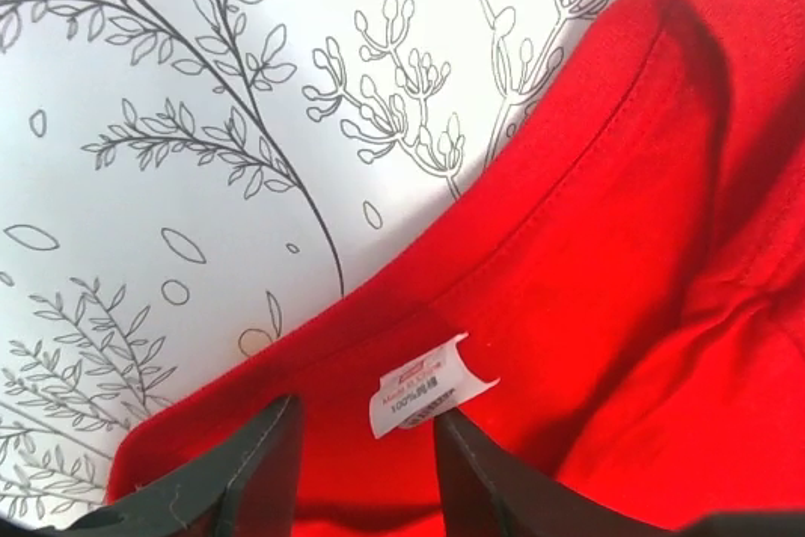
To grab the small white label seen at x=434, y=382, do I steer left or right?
right
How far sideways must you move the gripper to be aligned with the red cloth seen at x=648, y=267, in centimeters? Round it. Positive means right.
7
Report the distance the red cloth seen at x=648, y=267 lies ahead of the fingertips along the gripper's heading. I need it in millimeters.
27
